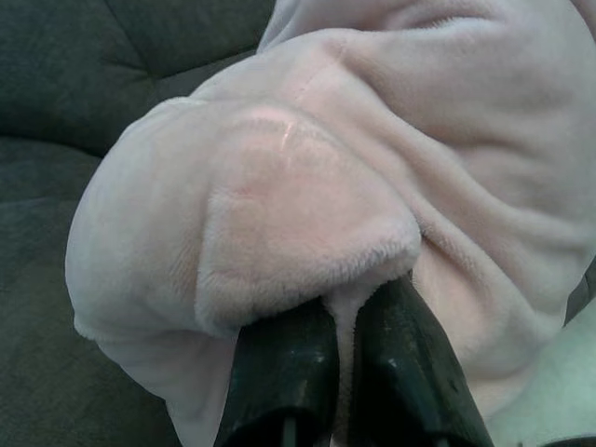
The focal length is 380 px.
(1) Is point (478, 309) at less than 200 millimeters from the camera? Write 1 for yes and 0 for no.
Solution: 1
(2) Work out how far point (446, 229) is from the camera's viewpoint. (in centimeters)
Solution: 9.9 centimeters
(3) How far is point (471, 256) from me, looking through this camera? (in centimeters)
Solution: 10.0 centimeters
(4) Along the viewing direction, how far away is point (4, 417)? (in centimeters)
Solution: 23.7 centimeters
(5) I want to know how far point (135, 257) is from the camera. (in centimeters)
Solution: 7.5 centimeters
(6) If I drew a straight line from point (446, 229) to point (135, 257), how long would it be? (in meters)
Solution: 0.075 meters
